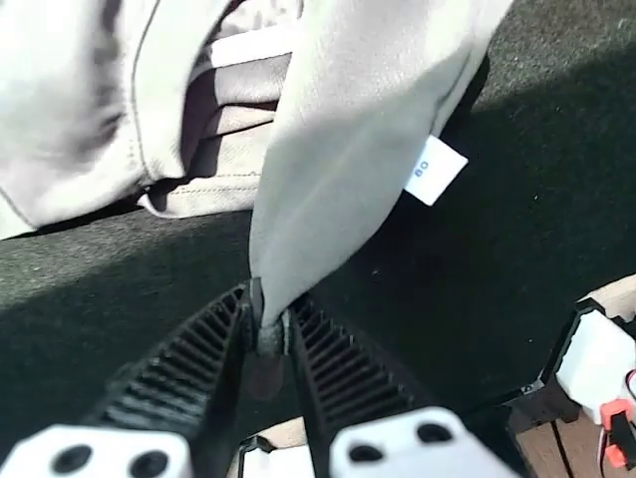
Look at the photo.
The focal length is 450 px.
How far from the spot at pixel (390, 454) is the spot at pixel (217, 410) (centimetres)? 3.6
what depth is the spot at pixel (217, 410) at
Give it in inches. 3.6
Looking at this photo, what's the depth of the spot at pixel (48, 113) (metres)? 0.194
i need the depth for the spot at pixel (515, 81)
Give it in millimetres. 200
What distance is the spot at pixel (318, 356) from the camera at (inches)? 4.0
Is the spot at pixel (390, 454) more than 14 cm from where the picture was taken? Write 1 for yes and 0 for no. 0
